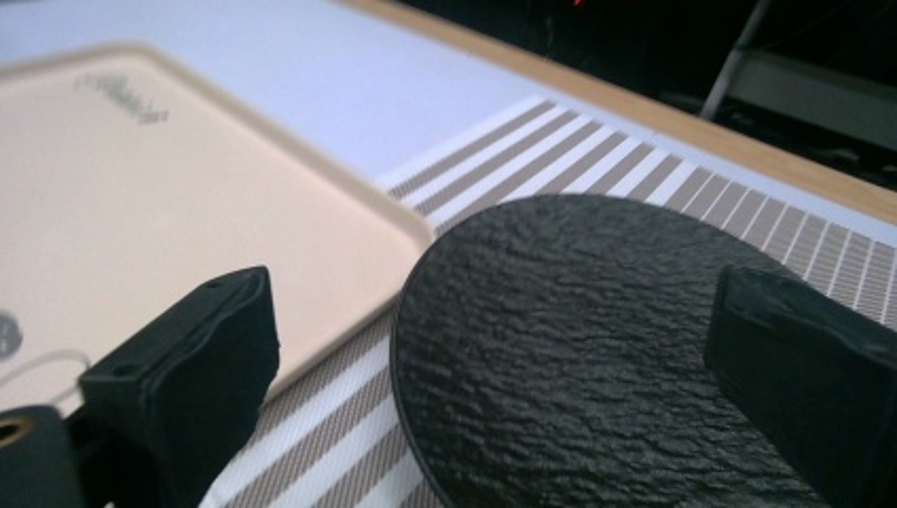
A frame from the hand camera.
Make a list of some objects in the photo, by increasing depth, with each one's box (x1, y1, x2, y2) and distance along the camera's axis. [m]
- striped placemat: [203, 97, 897, 506]; 0.179 m
- round black slate plate: [391, 197, 821, 506]; 0.204 m
- beige tray: [0, 47, 434, 413]; 0.280 m

